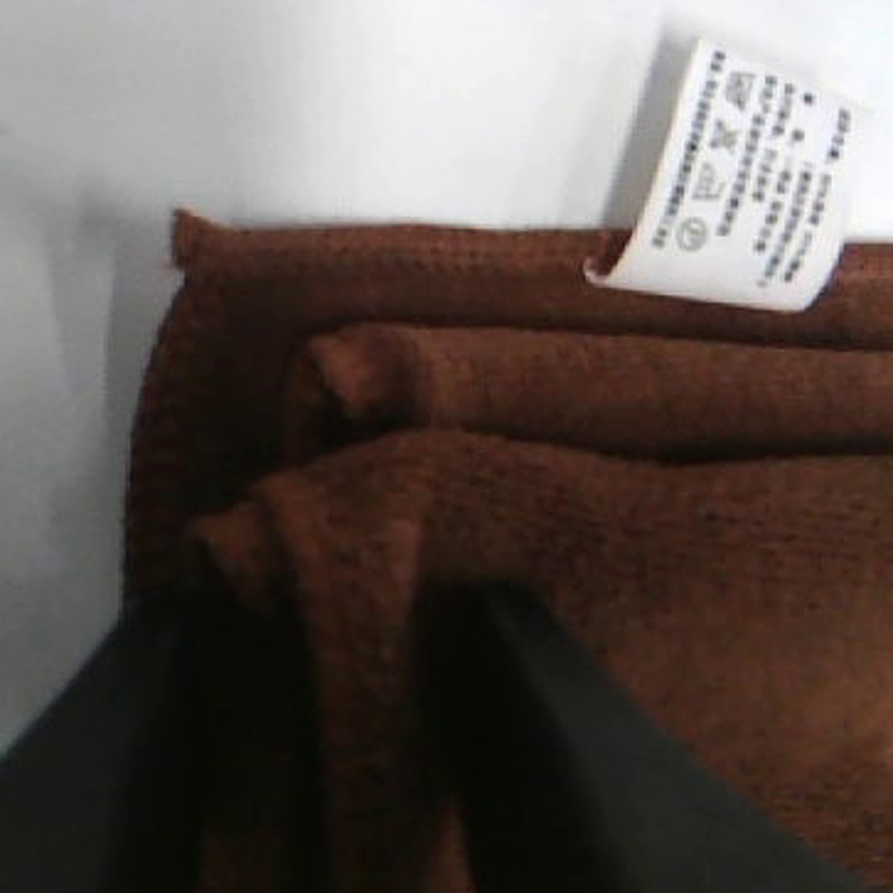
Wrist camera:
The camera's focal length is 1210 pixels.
Pushing it away from the image centre, which direction does the tag @ column 739, row 173 go: left or right?
right
If the towel @ column 773, row 562 were shoved to the right across the picture, would it head toward the edge or the middle?
the edge
